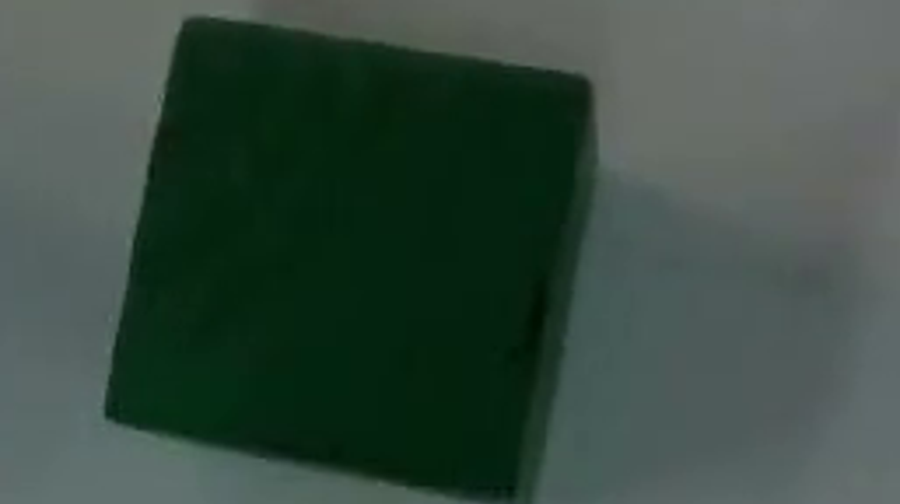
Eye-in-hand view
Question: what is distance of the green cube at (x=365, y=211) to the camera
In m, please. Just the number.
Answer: 0.244

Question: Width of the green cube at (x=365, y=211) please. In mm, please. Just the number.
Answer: 50

